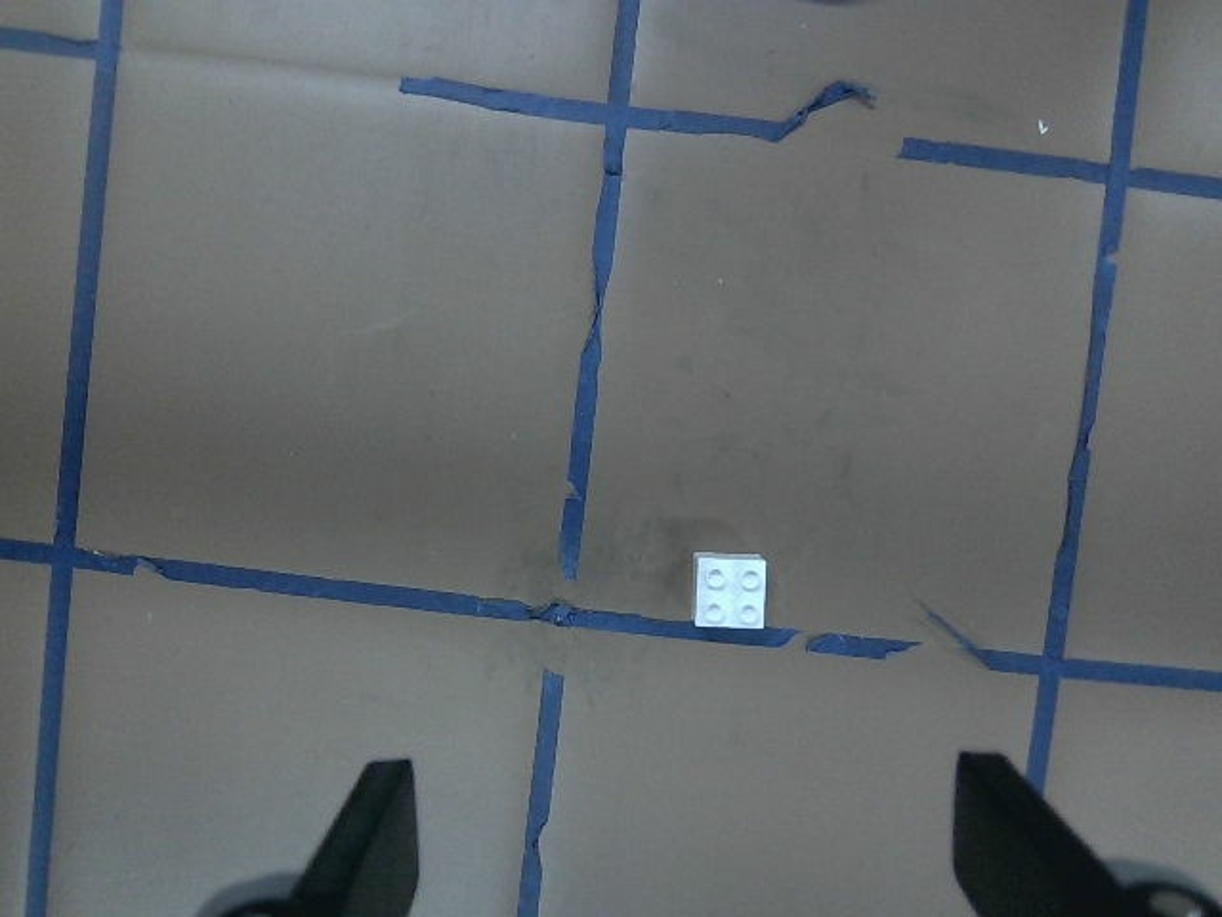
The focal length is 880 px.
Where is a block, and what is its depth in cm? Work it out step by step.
Pixel: (732, 581)
Opposite edges: (727, 627), (730, 555)
Apparent size = sqrt((730 - 727)^2 + (627 - 555)^2) = 72 px
Real size ≈ 3.3 cm
Distance from the camera = focal length * real size / apparent size = 880 * 3.3 / 72 = 40.3 cm
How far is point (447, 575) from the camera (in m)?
0.425
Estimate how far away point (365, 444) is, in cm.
42.2
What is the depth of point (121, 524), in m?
0.422
